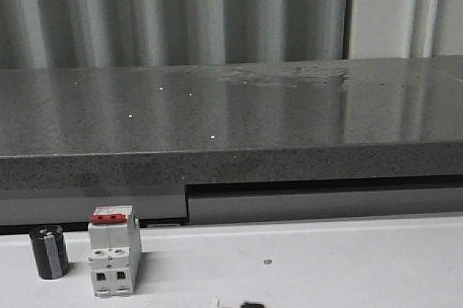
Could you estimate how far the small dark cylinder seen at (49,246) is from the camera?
That's 475mm.
